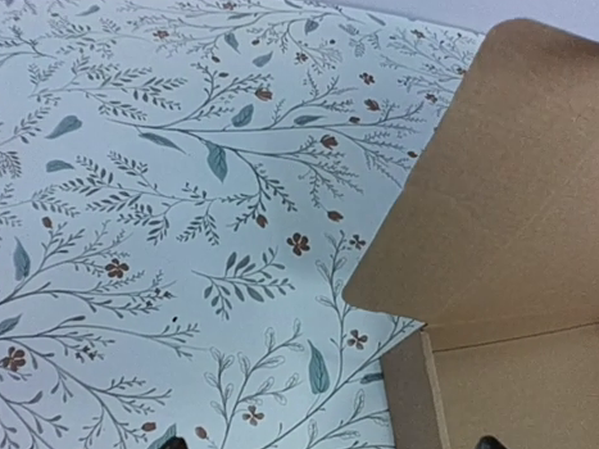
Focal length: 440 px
Which is closest to the camera between the point at [71, 244] and the point at [3, 358]?
the point at [3, 358]

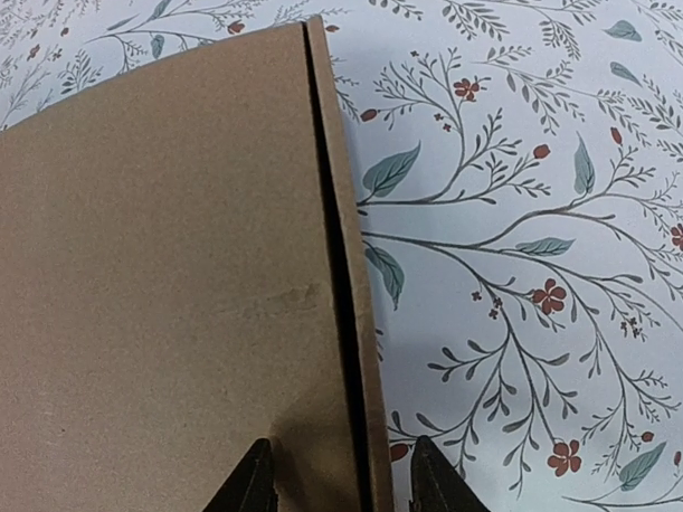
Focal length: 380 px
Which is closest to the camera between the point at [636, 121] and the point at [148, 164]?
the point at [148, 164]

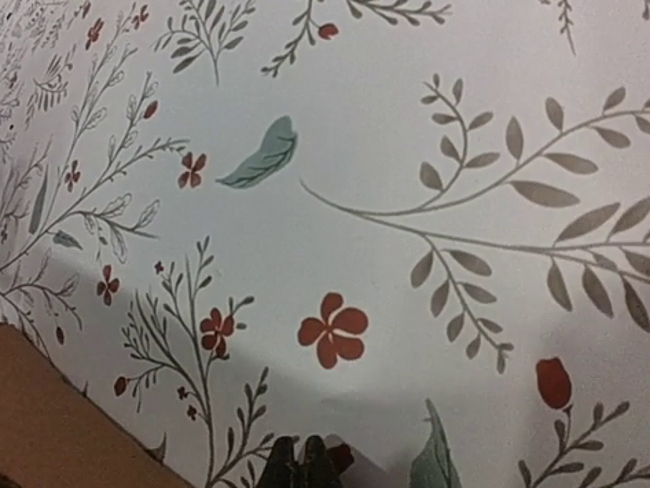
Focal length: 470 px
Which is closest to the camera between the point at [46, 90] and the point at [14, 414]?
the point at [14, 414]

